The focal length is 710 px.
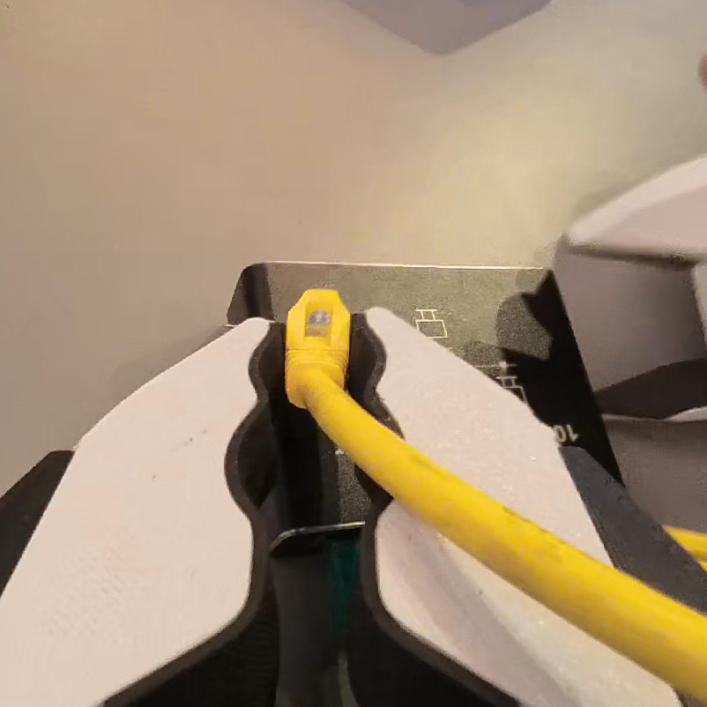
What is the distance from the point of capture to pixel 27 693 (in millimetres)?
62

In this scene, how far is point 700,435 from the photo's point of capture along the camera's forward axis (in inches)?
8.62

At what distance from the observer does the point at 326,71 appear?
23.7 cm

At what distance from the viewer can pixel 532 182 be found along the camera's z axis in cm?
24.6

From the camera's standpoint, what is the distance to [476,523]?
71mm

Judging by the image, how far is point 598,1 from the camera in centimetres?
31.0

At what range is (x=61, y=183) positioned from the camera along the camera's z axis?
0.185m

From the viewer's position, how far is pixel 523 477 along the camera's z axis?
0.090 meters

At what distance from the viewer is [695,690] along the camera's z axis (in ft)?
0.180
